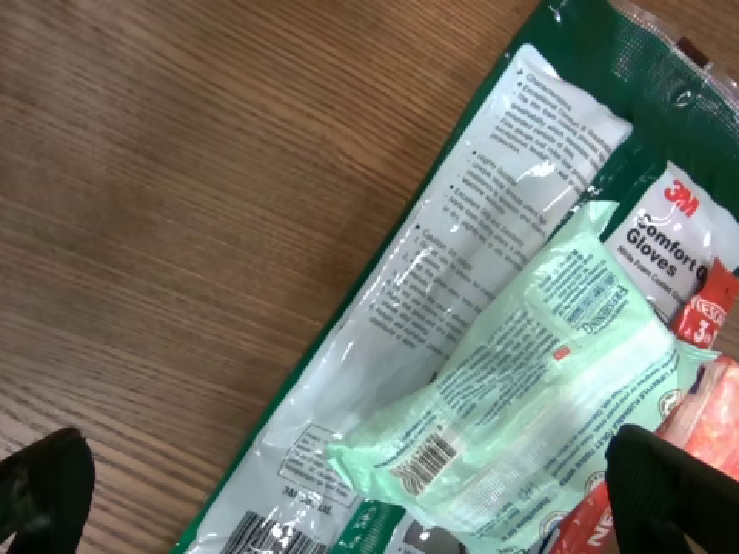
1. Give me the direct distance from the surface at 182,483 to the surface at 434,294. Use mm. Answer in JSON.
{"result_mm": 120}
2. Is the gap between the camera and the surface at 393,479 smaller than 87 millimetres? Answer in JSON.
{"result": false}
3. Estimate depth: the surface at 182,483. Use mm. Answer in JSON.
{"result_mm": 187}
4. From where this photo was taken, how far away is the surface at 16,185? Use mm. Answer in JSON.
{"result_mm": 168}
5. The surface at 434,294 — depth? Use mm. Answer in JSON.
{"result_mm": 190}
